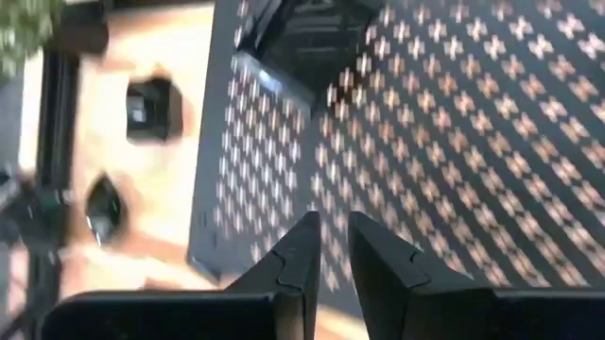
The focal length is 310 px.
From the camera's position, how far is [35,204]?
1.700 feet

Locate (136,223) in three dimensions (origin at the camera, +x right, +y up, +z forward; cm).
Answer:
(-26.1, -8.0, 46.0)

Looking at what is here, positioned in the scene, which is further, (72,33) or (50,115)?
(50,115)

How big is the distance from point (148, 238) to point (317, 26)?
0.417 m

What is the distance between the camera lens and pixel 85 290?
1.712 ft

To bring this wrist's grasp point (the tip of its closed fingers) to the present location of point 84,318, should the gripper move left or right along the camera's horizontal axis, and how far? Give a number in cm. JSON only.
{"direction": "left", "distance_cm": 3.7}

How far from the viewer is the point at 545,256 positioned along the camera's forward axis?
0.122 metres

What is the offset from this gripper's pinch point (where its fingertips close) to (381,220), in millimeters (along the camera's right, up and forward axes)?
(25, -6, 41)

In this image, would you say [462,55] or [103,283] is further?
[103,283]

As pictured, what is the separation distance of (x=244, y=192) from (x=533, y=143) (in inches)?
5.72

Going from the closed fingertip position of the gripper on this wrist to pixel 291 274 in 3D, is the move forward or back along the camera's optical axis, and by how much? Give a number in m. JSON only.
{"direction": "back", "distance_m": 0.046}

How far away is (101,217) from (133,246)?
0.065 meters

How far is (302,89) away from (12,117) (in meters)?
0.767

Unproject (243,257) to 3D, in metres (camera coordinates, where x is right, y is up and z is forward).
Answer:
(-0.040, -0.053, 0.185)

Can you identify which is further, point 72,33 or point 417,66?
point 72,33

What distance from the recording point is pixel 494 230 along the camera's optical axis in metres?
0.129

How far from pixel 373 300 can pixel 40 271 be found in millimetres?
706

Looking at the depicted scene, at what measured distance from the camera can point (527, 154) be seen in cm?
12.4

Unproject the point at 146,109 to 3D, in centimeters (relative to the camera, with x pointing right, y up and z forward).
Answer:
(-22.1, 8.3, 41.3)

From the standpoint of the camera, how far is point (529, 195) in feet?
0.406

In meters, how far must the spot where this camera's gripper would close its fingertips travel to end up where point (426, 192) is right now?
0.054

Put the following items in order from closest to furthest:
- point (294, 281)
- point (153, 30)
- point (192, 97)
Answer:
1. point (294, 281)
2. point (192, 97)
3. point (153, 30)

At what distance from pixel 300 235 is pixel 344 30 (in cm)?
11.2

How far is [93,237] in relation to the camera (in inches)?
20.10

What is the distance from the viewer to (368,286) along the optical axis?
0.268ft

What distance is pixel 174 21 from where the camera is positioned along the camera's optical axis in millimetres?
420

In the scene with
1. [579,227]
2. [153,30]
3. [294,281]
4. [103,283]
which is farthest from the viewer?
[103,283]
